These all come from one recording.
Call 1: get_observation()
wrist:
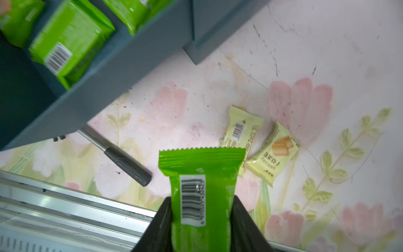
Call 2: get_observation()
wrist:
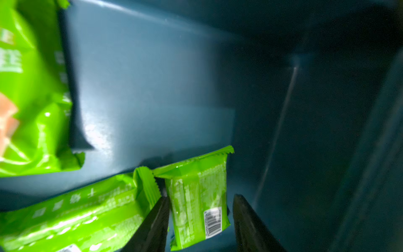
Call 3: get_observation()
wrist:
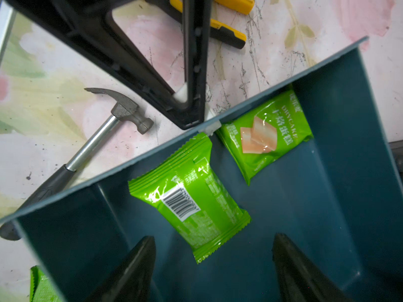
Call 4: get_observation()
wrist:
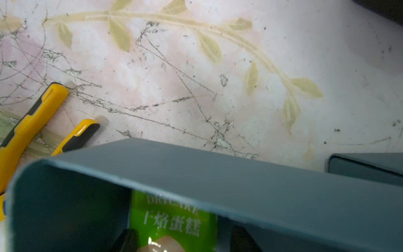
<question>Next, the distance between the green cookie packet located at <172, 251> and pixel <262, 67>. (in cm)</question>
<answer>14.4</answer>
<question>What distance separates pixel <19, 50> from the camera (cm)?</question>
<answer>15.4</answer>
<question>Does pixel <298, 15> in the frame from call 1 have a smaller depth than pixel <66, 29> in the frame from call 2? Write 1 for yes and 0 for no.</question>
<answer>0</answer>
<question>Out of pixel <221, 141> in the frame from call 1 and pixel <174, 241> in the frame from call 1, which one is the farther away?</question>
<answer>pixel <221, 141> in the frame from call 1</answer>
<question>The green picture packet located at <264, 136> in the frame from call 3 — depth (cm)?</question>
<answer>12.7</answer>
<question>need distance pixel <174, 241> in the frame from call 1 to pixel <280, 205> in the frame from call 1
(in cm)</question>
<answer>23.1</answer>
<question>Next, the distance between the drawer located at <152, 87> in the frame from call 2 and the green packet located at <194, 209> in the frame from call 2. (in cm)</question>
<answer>8.0</answer>
